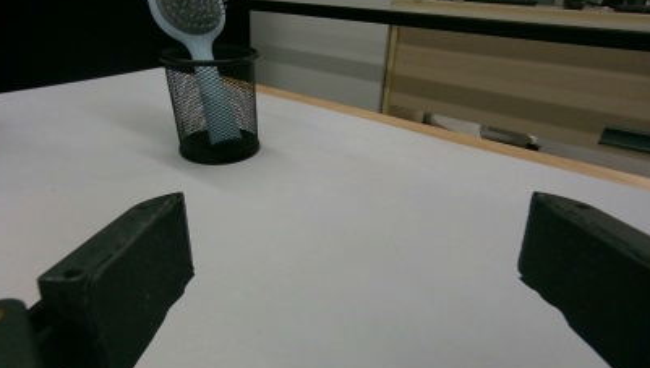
- So is point 243,125 further from the camera than 600 mm, would you say? Reply YES or NO.
- NO
- how far is point 485,85 from point 315,231 in real life
Tell me briefly.
- About 1303 mm, straight-line.
- For the log: distance between point 425,203 and point 243,125? Tell me briefly.
- Estimated: 185 mm.
- camera distance: point 315,231 less than point 485,85? Reply YES or NO.
- YES
- Can you tell how far point 495,294 is from the camera? Tell me briefly.
- About 213 mm.
- From where the camera stands, is point 208,281 or point 623,214 closer? Answer in a sentence.
- It's point 208,281.
- I want to know how far point 425,203 is from the camera. Answer in a sentence.
- The camera is 301 mm from point 425,203.
- Please give distance of point 208,281 from point 623,214. Tell me briefly.
- Approximately 335 mm.
